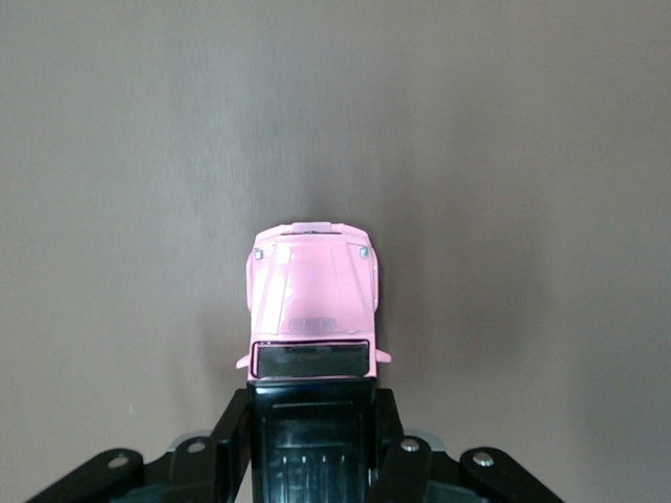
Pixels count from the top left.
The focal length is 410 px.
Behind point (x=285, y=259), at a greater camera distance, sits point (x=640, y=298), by three centimetres.
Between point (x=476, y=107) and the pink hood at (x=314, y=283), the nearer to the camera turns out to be the pink hood at (x=314, y=283).
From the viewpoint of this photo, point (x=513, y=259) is eighteen centimetres away.
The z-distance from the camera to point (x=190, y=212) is seventeen centimetres.
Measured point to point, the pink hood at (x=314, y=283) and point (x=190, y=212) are seven centimetres apart.
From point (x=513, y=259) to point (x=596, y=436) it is ten centimetres.
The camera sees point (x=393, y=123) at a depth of seventeen centimetres.
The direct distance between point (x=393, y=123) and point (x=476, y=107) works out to four centimetres.
